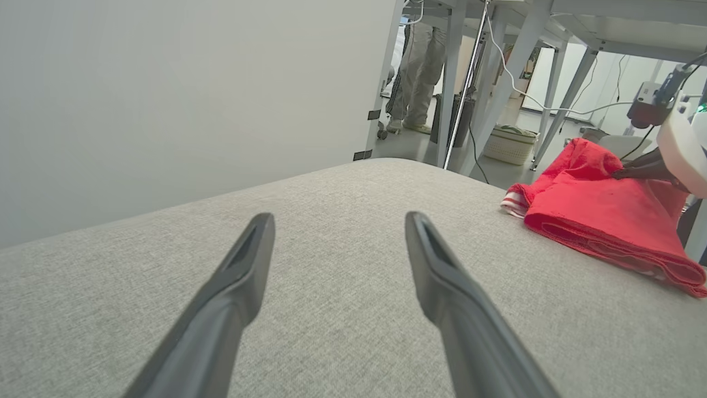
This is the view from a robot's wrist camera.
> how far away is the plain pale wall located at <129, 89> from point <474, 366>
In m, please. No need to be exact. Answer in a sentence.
It's about 0.47 m.
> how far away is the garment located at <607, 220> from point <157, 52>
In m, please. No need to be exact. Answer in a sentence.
It's about 0.55 m.
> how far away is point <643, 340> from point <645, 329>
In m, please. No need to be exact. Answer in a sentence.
It's about 0.02 m.
